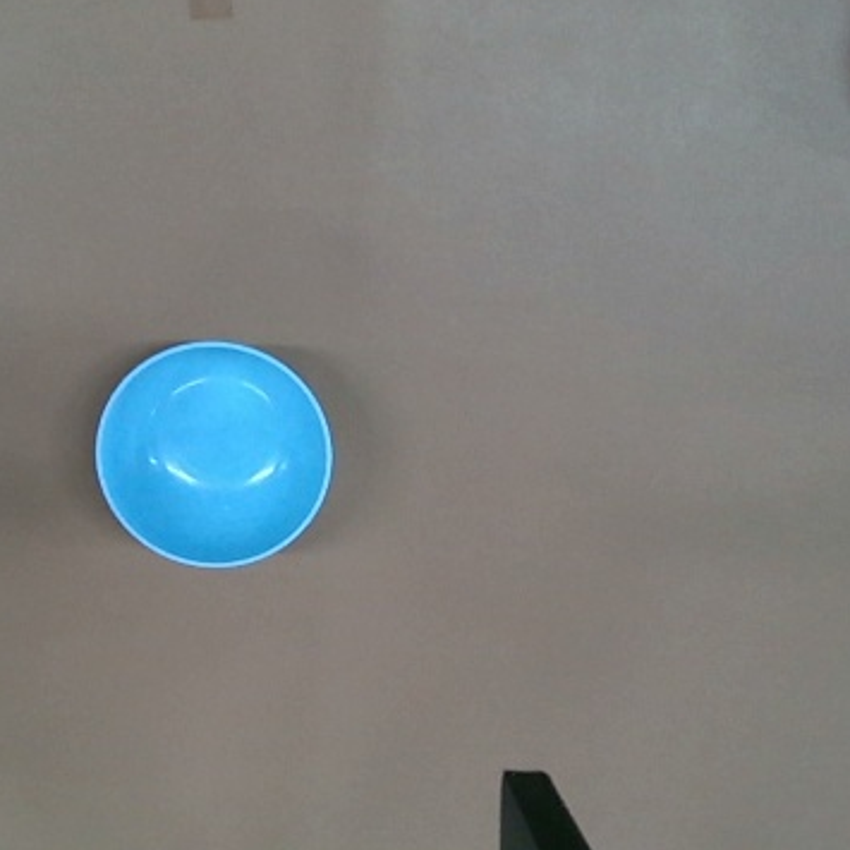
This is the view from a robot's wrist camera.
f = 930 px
What vertical offset, in the gripper frame, lies between the blue bowl at (x=211, y=436) and the gripper's approach axis? [millimeters] A rough figure will do. Just 30mm up.
How much more must the gripper move forward for its fingers to be level with the blue bowl at (x=211, y=436)? [millimeters] A rough figure will do. It's 406mm.
To get my fingers lined up with the blue bowl at (x=211, y=436), which way and how far do I move sideways? [millimeters] A rough figure will do. That's 38mm left.
